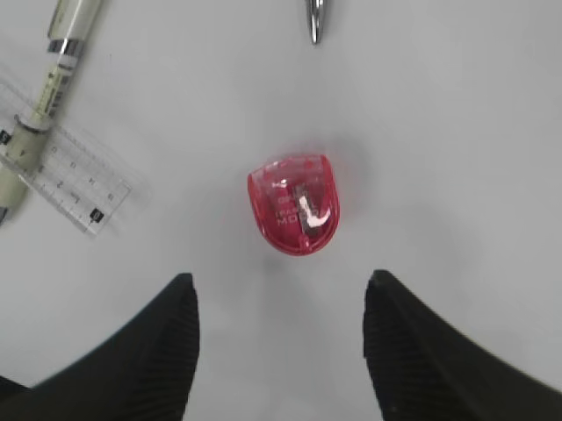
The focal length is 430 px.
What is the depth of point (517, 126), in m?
0.185
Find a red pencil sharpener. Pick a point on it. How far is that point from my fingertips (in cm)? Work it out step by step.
Where the fingertips would meet: pixel (278, 284), depth ≈ 12.1 cm
Red pencil sharpener: pixel (293, 193), depth ≈ 18.0 cm
Ahead = object depth - fingertip depth = 18.0 - 12.1 = 5.9 cm
Right of the fingertips ≈ 0.6 cm
Down from the fingertips ≈ -2.6 cm
Total distance = √(ahead² + right² + down²) = √(5.9² + 0.6² + (-2.6)²) = 6.5 cm
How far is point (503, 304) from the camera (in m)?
0.207
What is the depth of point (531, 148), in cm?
18.8
